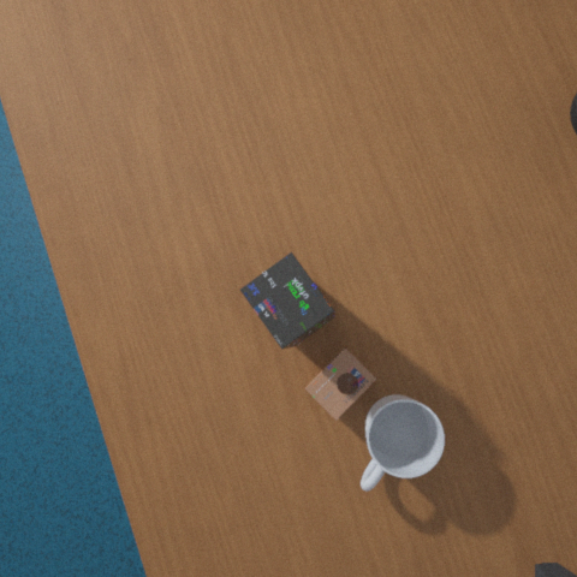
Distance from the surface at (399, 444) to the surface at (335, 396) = 90 millimetres
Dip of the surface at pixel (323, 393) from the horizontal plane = 0°
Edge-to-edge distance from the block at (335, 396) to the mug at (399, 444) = 18 millimetres
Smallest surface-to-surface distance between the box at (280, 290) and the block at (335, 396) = 33 millimetres
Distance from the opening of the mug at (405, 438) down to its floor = 63 millimetres
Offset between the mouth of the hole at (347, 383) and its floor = 22 millimetres
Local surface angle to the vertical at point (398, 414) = 90°
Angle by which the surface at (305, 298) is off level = 0°
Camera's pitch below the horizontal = 82°
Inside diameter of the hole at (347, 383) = 23 millimetres
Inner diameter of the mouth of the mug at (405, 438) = 69 millimetres
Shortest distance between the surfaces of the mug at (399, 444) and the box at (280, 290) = 98 millimetres
